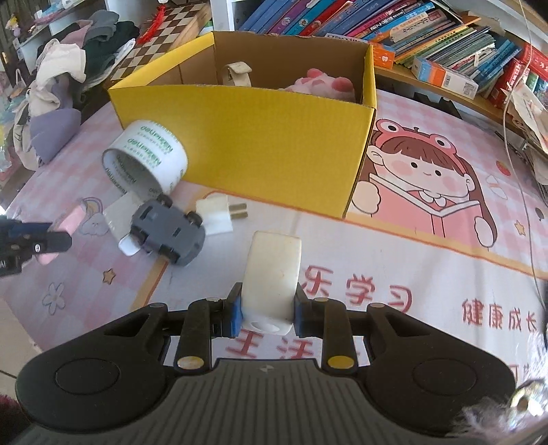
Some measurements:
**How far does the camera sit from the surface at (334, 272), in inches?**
8.0 in

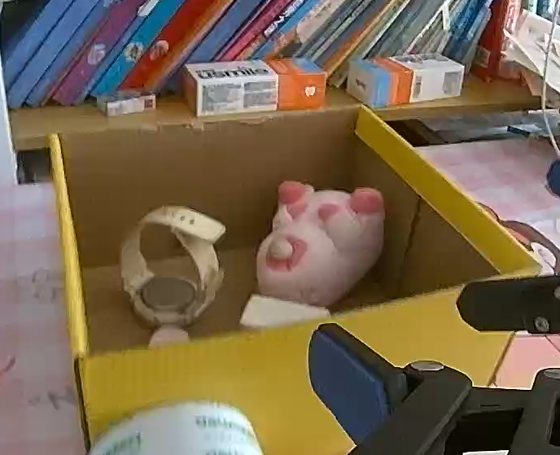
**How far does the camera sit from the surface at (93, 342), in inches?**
15.2 in

